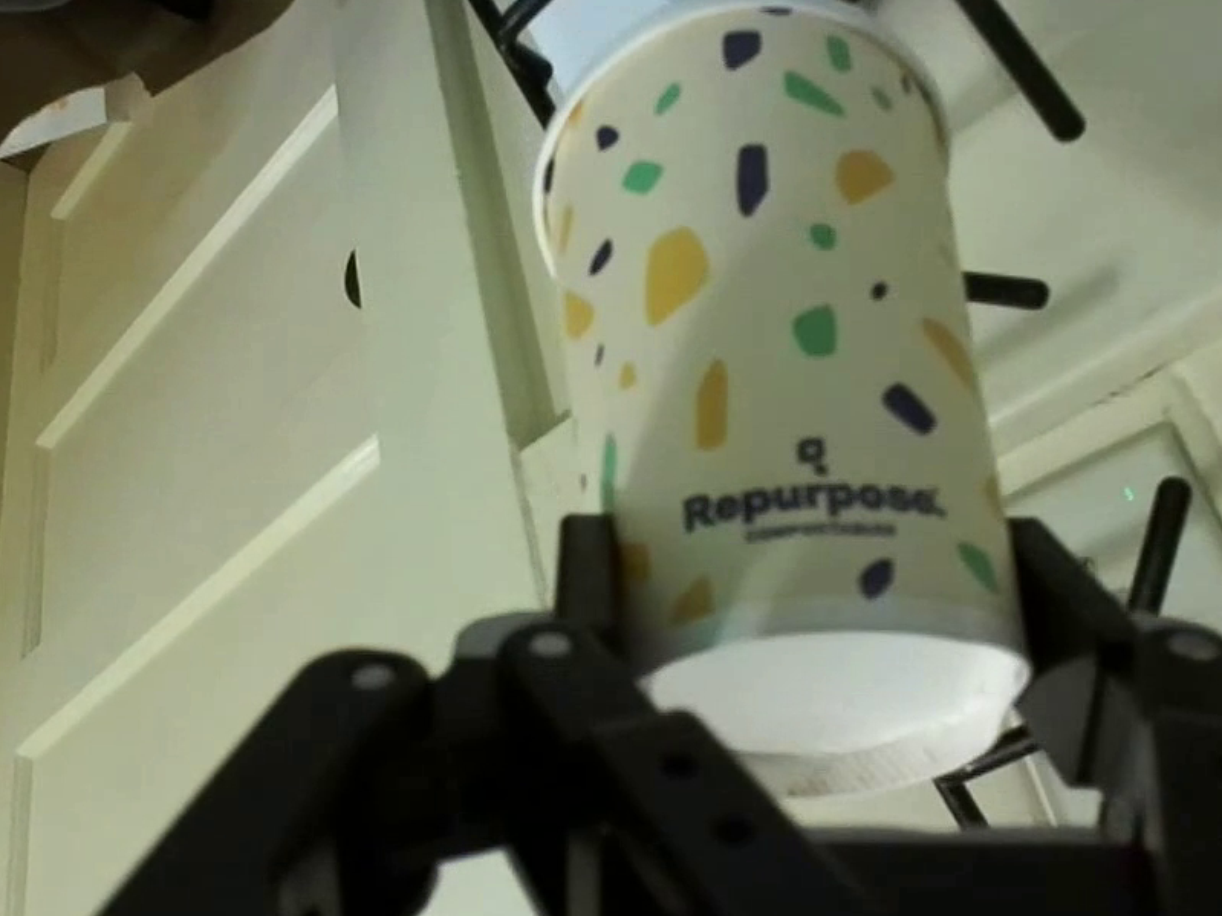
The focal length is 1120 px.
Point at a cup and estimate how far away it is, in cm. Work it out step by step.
Location: (741, 173)
Opposite edges: (576, 426), (972, 365)
Span in pixels = sqrt((972 - 576)**2 + (426 - 365)**2) = 401 px
True span ~ 5.9 cm
Depth = focal length * true span / span in pixels = 1120 * 5.9 / 401 = 16.5 cm
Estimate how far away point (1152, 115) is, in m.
0.320
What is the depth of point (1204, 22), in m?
0.318
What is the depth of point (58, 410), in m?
1.354
